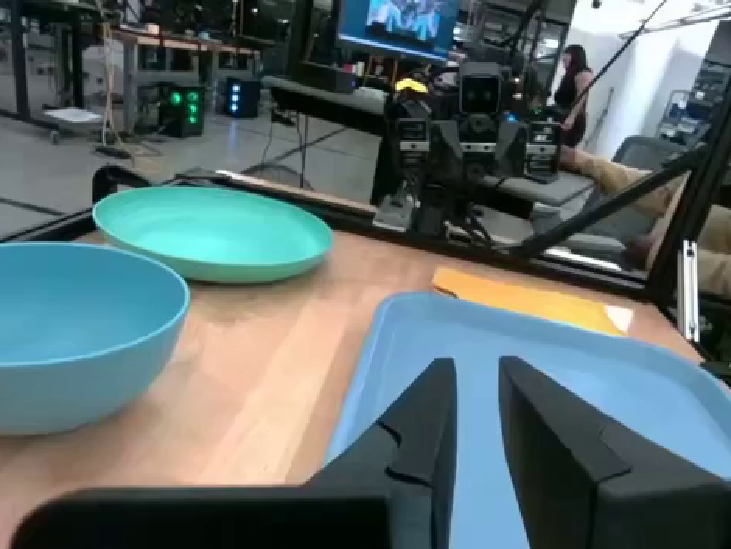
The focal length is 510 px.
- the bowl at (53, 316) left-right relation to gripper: left
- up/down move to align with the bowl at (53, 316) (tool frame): down by 8.0cm
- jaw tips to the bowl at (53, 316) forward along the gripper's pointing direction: 21.4cm
